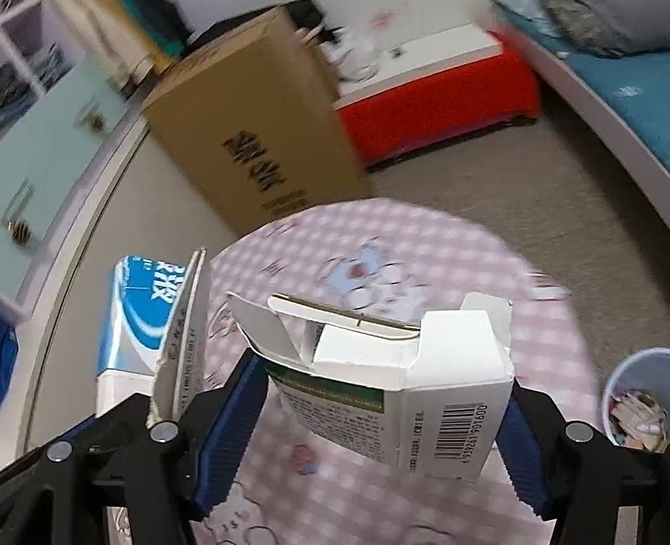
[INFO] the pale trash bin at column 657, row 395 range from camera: 62.5 cm
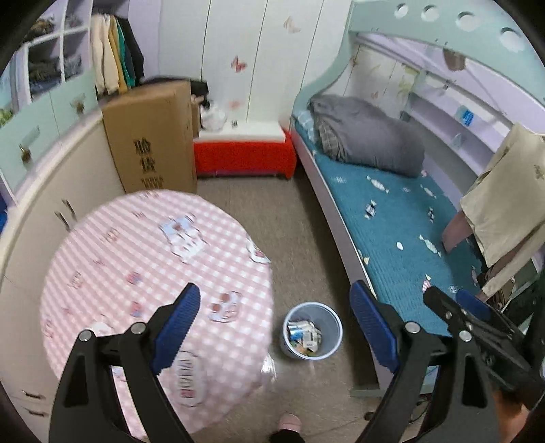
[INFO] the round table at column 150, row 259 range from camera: 37.3 cm
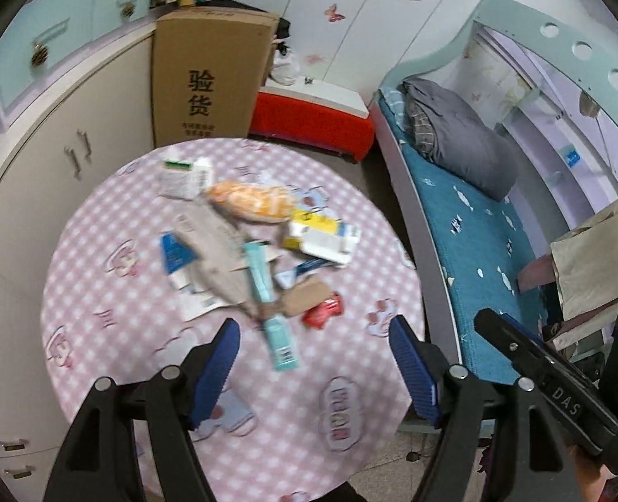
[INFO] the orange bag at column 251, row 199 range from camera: 32.0 cm
